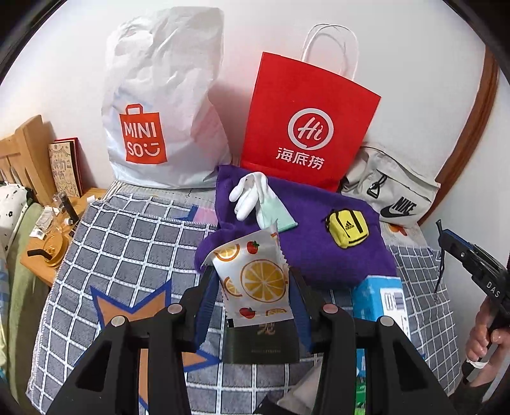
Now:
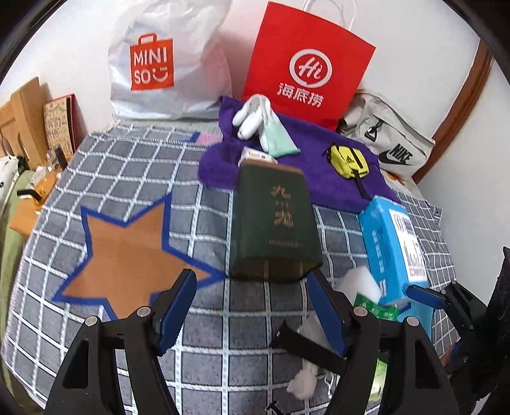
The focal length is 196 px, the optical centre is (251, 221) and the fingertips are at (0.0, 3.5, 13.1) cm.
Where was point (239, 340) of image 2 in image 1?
[229, 407]
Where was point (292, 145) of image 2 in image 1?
[290, 219]
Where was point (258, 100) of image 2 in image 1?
[253, 177]
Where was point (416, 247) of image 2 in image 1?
[404, 322]
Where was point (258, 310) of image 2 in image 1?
[246, 386]
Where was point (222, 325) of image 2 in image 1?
[215, 397]
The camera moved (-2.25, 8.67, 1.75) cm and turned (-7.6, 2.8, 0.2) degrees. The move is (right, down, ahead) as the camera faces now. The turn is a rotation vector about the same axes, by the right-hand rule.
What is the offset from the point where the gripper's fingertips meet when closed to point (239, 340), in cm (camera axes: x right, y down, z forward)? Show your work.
Same point in image 1: (229, 407)
Lens distortion: too large to triangulate
Depth: about 16.1 cm
Right of the camera: about -1.2 cm
Down from the camera: about 11.1 cm
Offset = (right, down, depth) - fingertips = (-1.2, 11.1, 16.1) - (0.0, 3.5, 13.1) = (-1.2, 7.6, 3.0) cm
Between the fingers? no
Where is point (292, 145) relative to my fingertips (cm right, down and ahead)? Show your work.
Same point in image 1: (290, 219)
Lens distortion: too large to triangulate
Depth: about 32.6 cm
Right of the camera: about 7.3 cm
Down from the camera: about -13.5 cm
Offset = (right, down, depth) - fingertips = (7.3, -13.5, 32.6) - (0.0, 3.5, 13.1) = (7.3, -17.0, 19.5) cm
Between the fingers? no
